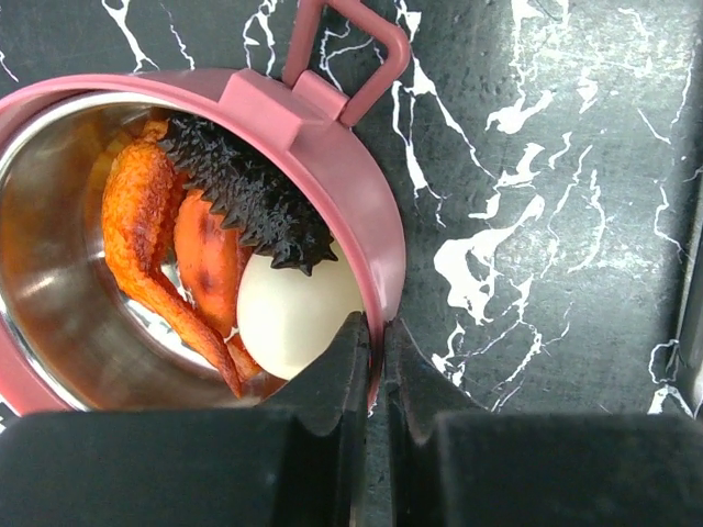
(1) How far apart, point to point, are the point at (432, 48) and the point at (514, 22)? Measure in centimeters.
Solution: Estimated: 2.8cm.
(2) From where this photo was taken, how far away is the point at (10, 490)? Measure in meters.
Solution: Close to 0.032m.
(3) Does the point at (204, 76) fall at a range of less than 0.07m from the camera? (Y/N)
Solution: N
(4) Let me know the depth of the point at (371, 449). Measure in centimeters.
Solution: It's about 23.8cm away.
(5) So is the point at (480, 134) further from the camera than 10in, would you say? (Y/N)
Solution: N
